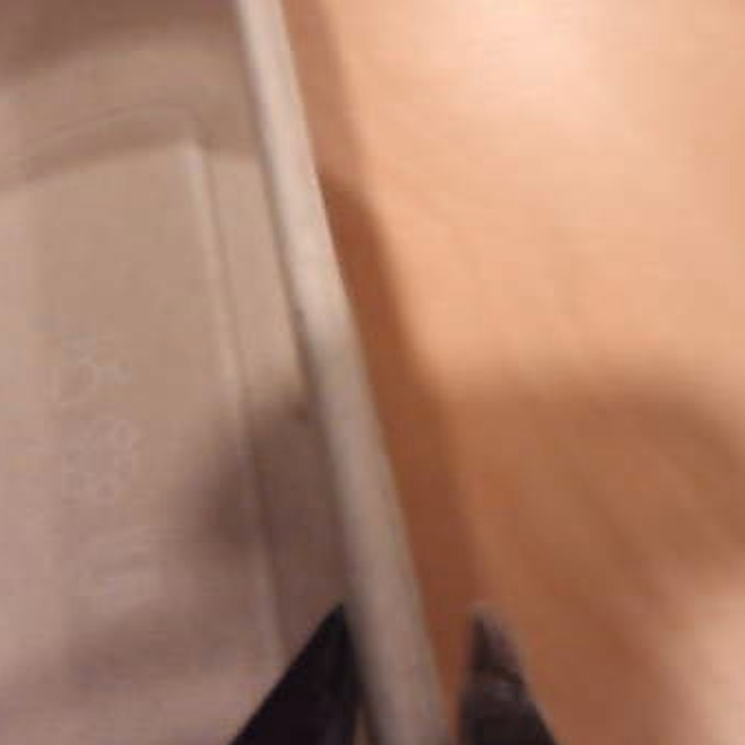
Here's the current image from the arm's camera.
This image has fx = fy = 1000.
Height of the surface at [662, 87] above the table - 0.000 m.
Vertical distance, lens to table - 0.150 m.
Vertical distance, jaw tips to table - 0.051 m.
